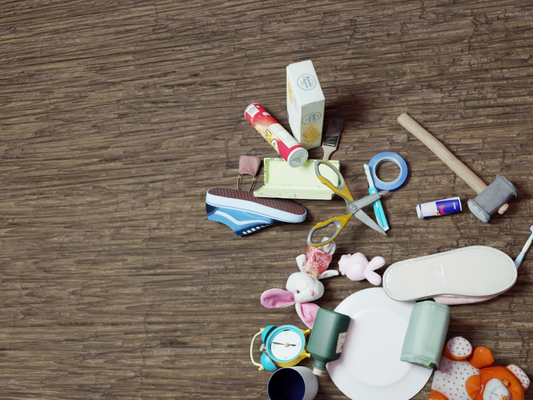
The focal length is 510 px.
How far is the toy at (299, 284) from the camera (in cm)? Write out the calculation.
Edge pixels: (335, 242), (299, 317)
Actual size parallel to the image plane ~ 17.9 cm
Size in the image = sqrt((335 - 299)**2 + (317 - 242)**2) = 83 px
Depth = focal length * actual size / size in the image = 510 * 17.9 / 83 = 110.0 cm
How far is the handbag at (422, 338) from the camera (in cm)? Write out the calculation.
Edge pixels: (434, 301), (418, 365)
Actual size parallel to the image plane ~ 12.8 cm
Size in the image = sqrt((434 - 418)**2 + (365 - 301)**2) = 66 px
Depth = focal length * actual size / size in the image = 510 * 12.8 / 66 = 98.9 cm
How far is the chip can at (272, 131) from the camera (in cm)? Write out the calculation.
Edge pixels: (247, 106), (303, 164)
Actual size parallel to the image plane ~ 19.2 cm
Size in the image = sqrt((303 - 247)**2 + (164 - 106)**2) = 81 px
Depth = focal length * actual size / size in the image = 510 * 19.2 / 81 = 120.9 cm
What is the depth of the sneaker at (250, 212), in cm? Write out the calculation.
Edge pixels: (205, 205), (306, 217)
Actual size parallel to the image plane ~ 23.7 cm
Size in the image = sqrt((306 - 205)**2 + (217 - 205)**2) = 102 px
Depth = focal length * actual size / size in the image = 510 * 23.7 / 102 = 118.5 cm
